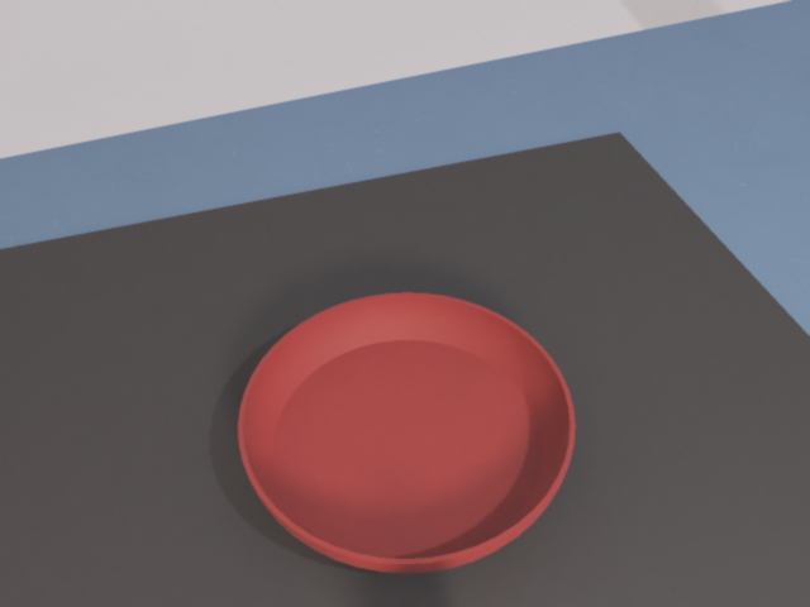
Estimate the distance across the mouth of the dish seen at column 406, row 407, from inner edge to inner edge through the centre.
13.7 centimeters

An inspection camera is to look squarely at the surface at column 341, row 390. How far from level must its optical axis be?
90°

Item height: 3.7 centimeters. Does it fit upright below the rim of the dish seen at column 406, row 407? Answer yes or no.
no

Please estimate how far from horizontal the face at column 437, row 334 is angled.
51°

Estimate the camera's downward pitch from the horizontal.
45°

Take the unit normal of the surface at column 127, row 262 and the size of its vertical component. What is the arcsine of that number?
90°

